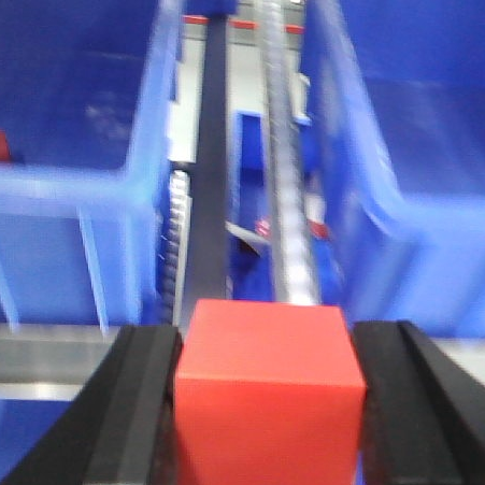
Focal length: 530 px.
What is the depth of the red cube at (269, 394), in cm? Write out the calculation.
Real span: about 3.3 cm
Opposite edges: (175, 394), (365, 394)
Apparent span = 365 - 175 = 190 px
Distance = focal length * real span / apparent span = 530 * 3.3 / 190 = 9.2 cm
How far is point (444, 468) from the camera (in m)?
0.076
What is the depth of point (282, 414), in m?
0.095
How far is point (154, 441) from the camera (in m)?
0.079
